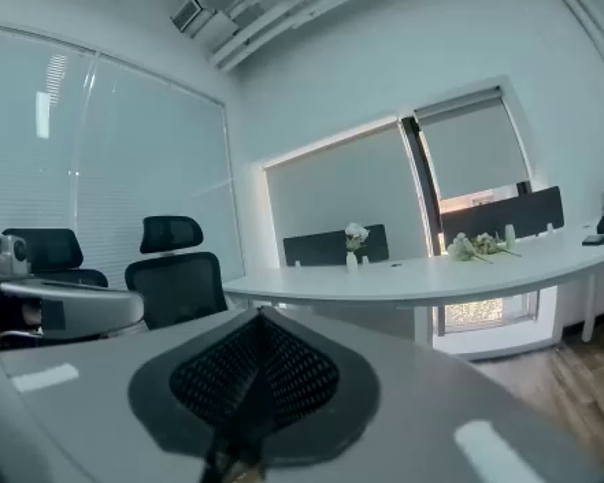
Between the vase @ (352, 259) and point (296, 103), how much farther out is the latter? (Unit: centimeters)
29.6 cm
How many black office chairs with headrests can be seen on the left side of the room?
There are two black office chairs.
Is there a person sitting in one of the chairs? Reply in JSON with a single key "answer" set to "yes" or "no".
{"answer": "no"}
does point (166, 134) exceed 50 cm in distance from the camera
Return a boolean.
true
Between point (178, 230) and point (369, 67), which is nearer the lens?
point (178, 230)
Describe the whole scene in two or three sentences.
This is an office-like room with a long white table, black mesh chairs and a glass wall on the left. White and pale flowers are on the table, with dark panels behind it and windows with shades drawn down. A dark gripper with a perforated inner surface is in the foreground, and part of a wooden floor shows at the right.
